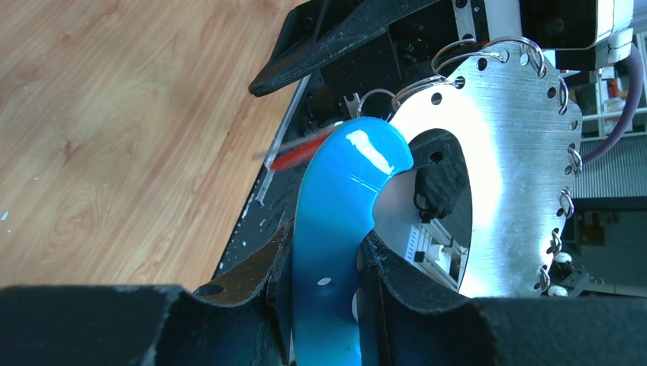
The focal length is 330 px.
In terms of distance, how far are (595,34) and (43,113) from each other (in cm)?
42.0

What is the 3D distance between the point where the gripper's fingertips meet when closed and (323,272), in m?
0.042

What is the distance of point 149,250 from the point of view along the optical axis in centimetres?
36.8

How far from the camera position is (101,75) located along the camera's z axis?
0.342 metres

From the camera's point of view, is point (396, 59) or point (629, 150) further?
point (629, 150)

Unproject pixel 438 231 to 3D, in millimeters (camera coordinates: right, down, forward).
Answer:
(307, 128, 930)

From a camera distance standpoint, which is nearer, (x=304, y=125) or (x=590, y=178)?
(x=304, y=125)

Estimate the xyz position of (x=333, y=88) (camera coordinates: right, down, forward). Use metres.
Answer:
(0.003, -0.065, 0.218)

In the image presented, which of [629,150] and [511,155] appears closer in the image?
[511,155]

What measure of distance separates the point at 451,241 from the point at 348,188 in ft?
3.175

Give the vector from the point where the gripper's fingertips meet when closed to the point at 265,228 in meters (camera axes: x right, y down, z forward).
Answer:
(-0.094, 0.045, 0.338)

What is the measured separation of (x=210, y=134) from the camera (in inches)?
17.07

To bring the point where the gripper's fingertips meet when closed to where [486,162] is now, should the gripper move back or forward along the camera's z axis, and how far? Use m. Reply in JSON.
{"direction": "forward", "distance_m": 0.026}

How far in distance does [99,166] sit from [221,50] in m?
0.223

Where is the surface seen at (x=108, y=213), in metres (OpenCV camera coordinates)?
(-0.229, 0.028, 0.339)

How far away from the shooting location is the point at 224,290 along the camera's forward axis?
0.071 metres

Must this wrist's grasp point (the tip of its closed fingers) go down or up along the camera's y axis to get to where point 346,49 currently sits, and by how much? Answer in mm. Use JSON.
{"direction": "up", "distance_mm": 82}

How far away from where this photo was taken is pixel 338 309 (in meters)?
0.111

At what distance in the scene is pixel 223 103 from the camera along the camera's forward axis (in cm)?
45.3

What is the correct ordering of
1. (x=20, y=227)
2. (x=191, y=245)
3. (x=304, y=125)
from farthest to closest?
(x=304, y=125) → (x=191, y=245) → (x=20, y=227)

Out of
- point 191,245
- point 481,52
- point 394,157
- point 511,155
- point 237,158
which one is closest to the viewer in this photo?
point 394,157

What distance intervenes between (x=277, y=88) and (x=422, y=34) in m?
0.104

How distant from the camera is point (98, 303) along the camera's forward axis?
1.31 inches

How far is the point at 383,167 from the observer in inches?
4.15

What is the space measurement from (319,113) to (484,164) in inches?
16.36

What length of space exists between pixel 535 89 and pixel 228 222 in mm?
382

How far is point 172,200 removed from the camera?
1.282ft
